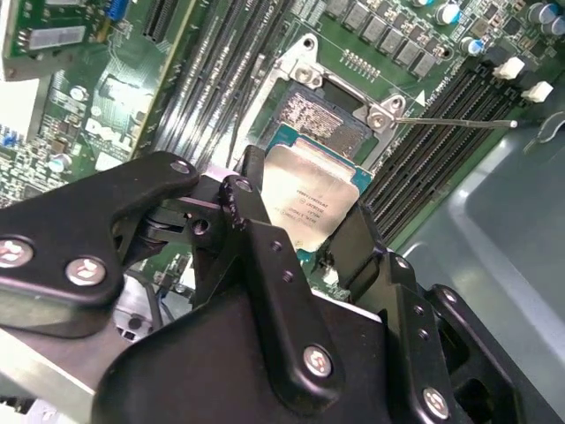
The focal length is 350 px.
Q: Work out how far the silvery lid near (311,199) is from the camera's viewpoint. Round it.
A: Depth: 0.15 m.
Q: Checking: how far is the open socket near (322,109) from the spot at (261,71)? Round it.
A: About 0.04 m.
Q: Looking at this photo, what's the depth of the open socket near (322,109)? Round it.
A: Depth: 0.19 m.
Q: what is distance between the spot at (463,389) and the silvery lid near (311,199)
Round it.
A: It's about 0.08 m.
Q: How far does the spot at (467,170) sit from the spot at (415,94)? Round it.
A: approx 0.06 m
Q: Would you say the spot at (463,389) lies more than 0.2 m from where the camera is?
A: nope
